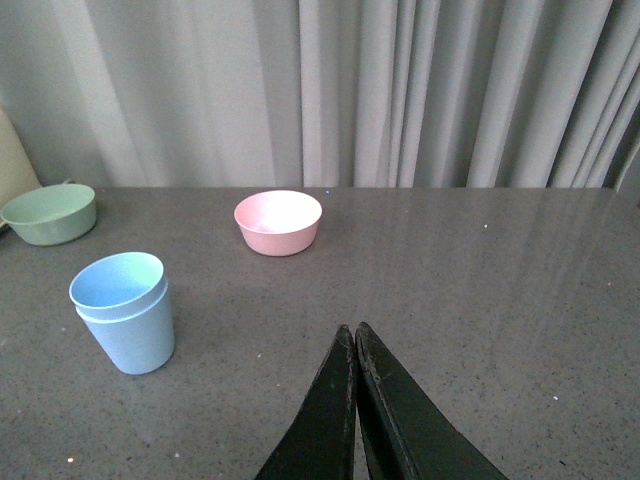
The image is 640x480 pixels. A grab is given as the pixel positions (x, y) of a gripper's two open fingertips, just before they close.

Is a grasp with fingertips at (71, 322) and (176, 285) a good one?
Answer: Yes

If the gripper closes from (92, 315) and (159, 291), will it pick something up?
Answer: No

